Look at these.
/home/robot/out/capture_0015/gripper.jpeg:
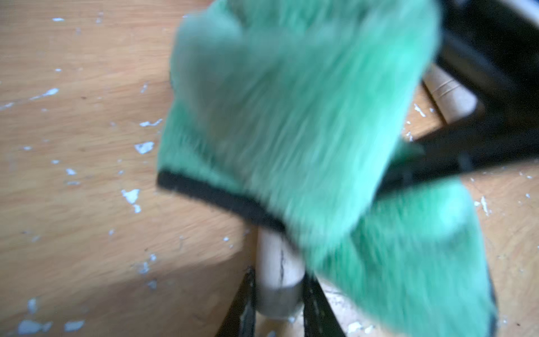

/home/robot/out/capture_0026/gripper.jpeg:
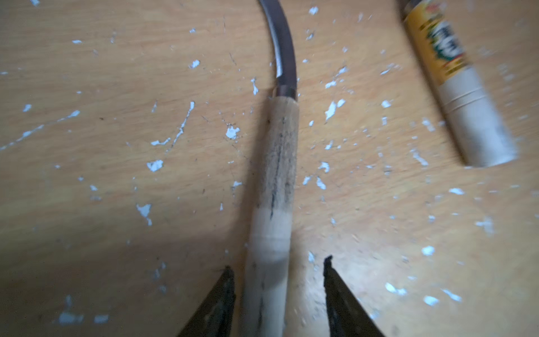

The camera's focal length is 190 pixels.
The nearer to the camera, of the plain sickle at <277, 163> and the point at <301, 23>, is the plain sickle at <277, 163>.
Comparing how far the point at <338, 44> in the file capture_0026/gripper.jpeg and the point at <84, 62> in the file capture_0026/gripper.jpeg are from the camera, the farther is the point at <338, 44> in the file capture_0026/gripper.jpeg.
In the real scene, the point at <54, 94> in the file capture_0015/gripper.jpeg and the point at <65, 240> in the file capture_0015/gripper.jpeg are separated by 7.4 cm, point to point.
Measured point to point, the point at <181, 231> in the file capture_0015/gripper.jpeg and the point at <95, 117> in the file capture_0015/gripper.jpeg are 7.6 cm apart.
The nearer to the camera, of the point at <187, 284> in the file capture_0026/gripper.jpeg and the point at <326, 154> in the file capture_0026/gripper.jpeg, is the point at <187, 284> in the file capture_0026/gripper.jpeg.
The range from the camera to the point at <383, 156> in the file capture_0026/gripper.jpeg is 13.8 cm.
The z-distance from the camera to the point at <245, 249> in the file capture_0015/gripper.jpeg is 10.2 cm.
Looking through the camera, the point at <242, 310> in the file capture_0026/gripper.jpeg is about 9.5 cm away.
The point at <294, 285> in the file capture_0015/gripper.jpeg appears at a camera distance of 8.0 cm.
